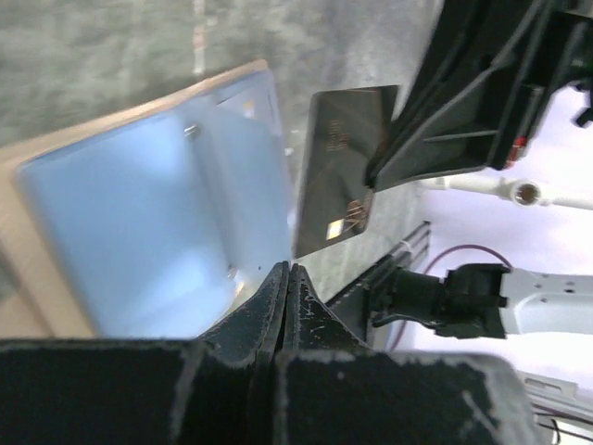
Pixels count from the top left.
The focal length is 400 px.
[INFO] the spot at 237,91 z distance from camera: 209 mm.
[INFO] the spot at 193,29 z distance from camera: 177 mm.
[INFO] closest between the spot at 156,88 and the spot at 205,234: The spot at 156,88.
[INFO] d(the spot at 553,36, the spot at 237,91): 166 mm.
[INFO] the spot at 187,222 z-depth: 187 mm.
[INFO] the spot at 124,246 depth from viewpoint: 158 mm.
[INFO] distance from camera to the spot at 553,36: 201 mm.
